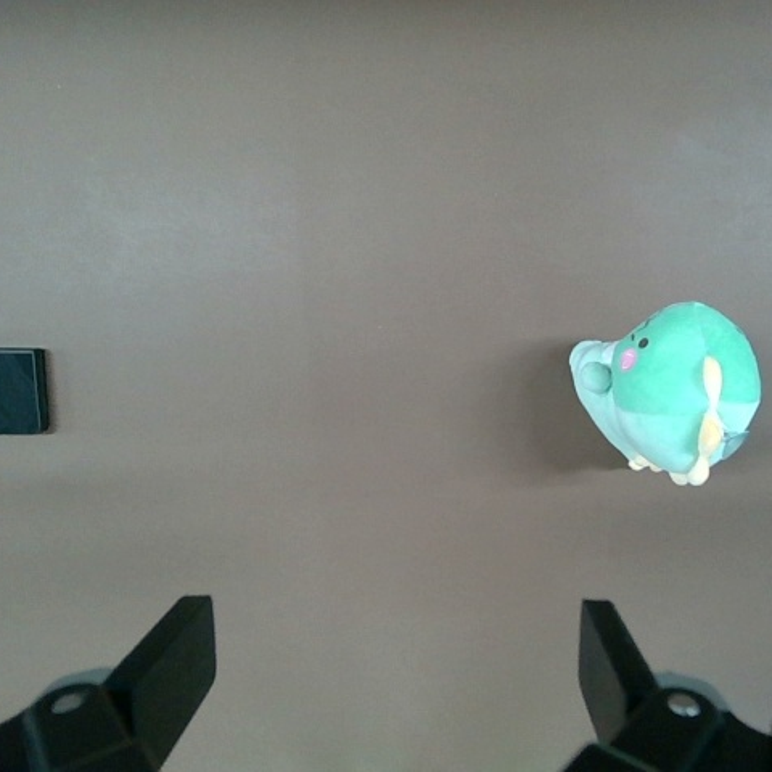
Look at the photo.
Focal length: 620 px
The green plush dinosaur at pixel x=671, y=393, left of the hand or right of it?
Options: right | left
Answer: right
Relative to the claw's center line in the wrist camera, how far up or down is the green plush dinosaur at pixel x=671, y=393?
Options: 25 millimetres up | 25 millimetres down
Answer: 25 millimetres up
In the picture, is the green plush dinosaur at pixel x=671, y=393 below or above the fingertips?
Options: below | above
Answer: above
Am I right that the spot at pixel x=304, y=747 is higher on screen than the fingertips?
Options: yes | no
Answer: no
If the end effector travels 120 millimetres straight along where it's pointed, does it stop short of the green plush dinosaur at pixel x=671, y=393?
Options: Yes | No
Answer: Yes
